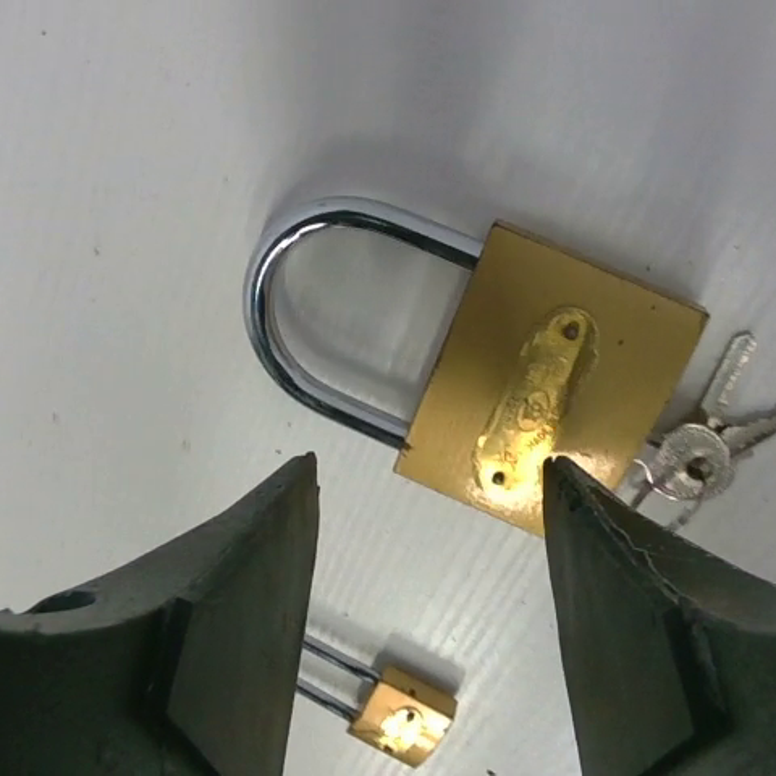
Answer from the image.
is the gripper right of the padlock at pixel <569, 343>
no

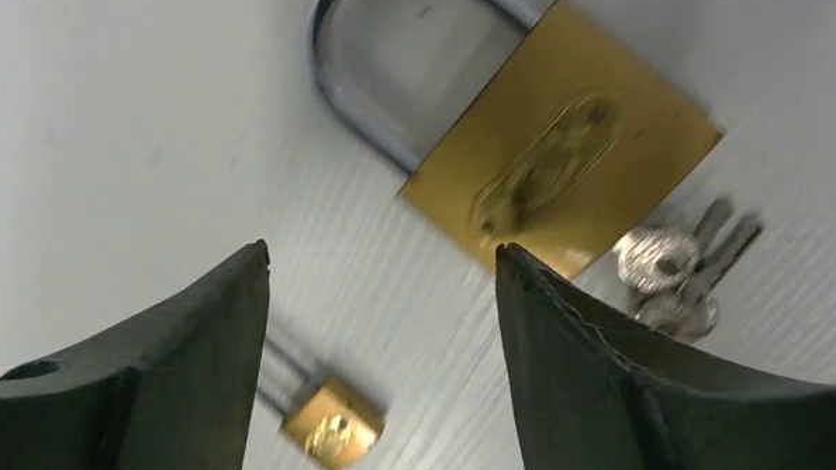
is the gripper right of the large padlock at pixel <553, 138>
no

